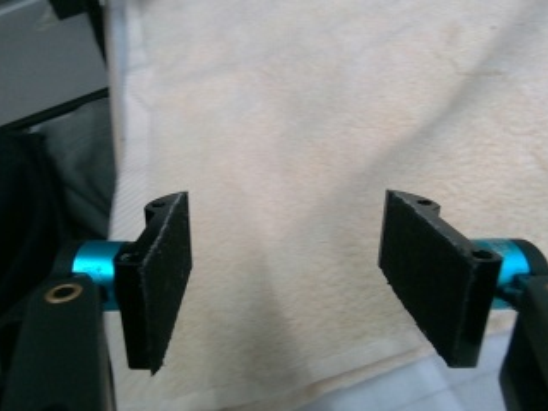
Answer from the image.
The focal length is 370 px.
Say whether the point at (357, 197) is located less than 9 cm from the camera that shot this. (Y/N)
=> N
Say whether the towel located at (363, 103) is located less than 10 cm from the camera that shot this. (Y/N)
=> N
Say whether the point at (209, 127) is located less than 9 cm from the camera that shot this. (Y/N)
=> N
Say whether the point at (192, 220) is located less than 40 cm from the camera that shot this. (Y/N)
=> Y
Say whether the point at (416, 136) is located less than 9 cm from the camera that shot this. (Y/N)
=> N
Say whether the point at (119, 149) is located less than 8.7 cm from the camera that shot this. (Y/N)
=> N
